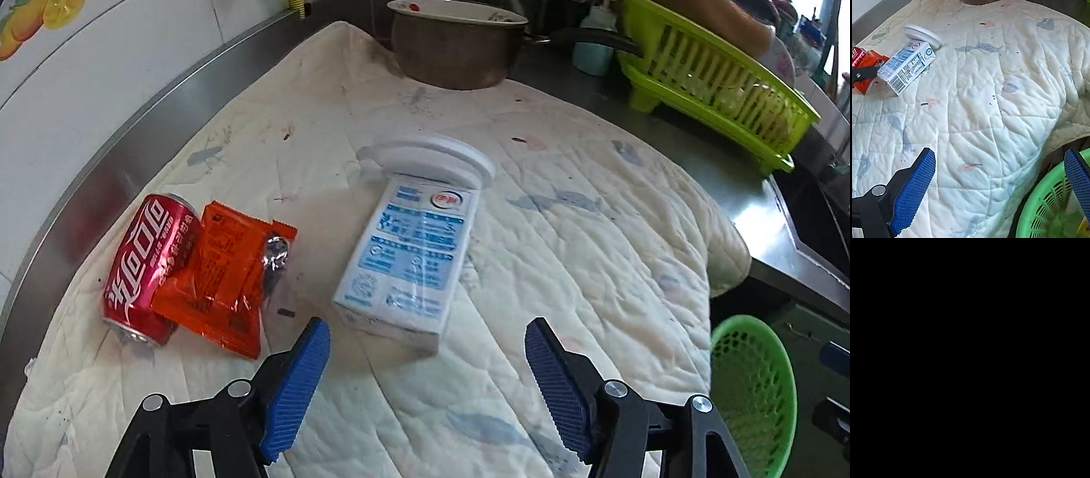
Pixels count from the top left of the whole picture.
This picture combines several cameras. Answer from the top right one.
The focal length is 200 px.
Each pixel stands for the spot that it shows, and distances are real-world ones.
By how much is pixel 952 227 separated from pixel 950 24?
0.432m

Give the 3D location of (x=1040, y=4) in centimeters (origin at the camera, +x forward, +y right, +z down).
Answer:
(38.4, 15.5, -26.3)

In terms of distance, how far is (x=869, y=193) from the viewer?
0.258 feet

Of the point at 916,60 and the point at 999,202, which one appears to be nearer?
the point at 999,202

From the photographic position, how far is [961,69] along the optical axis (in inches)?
13.05

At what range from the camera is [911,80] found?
36.1cm

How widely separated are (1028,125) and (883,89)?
0.306m

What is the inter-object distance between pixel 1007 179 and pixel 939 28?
1.290ft

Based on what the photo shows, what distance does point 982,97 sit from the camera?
0.278 meters

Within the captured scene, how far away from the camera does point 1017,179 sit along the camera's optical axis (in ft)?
0.905

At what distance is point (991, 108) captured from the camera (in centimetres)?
26.1

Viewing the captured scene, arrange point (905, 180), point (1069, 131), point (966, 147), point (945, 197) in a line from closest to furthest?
point (905, 180) → point (945, 197) → point (966, 147) → point (1069, 131)

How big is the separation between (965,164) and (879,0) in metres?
0.544

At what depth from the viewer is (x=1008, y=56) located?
1.016ft

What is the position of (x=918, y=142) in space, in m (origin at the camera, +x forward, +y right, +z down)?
(0.278, -0.075, 0.034)

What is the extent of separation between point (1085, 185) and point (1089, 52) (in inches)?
9.61

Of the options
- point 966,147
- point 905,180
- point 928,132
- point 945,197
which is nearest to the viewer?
point 905,180

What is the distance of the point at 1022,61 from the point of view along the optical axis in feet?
0.953

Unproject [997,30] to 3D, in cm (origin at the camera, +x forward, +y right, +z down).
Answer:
(36.5, 4.9, -17.6)

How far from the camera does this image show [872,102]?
0.379 m

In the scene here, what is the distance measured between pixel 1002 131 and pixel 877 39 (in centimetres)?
48.2

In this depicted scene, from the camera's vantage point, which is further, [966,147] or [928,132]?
[928,132]

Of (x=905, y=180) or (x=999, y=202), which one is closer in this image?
(x=905, y=180)
